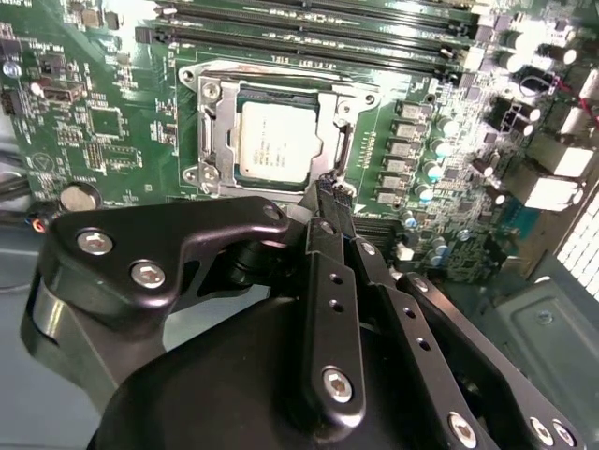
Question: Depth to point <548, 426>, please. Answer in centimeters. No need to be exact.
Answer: I'd say 8 cm.

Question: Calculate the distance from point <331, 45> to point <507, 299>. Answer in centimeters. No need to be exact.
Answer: About 17 cm apart.

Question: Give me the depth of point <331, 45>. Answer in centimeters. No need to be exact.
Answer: The camera is 18 cm from point <331, 45>.

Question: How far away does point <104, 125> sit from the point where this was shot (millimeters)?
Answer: 200 mm.

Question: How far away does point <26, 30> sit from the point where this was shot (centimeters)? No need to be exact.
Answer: Point <26, 30> sits about 17 cm away.

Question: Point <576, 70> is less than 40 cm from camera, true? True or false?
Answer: true

